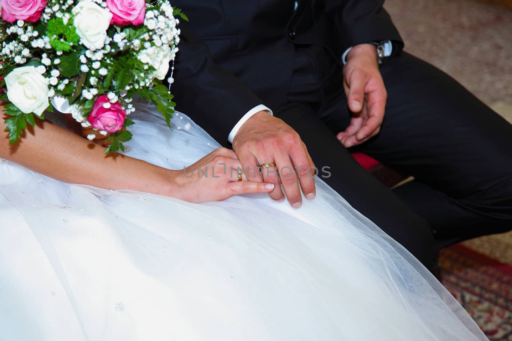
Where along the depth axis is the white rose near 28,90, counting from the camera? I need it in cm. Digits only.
87.6

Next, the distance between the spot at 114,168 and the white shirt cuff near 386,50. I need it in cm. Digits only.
62.7

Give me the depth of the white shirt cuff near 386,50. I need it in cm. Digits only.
135.9

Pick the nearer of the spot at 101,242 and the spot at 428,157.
spot at 101,242

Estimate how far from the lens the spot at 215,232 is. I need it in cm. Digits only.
94.6

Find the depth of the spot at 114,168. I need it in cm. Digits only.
100.5

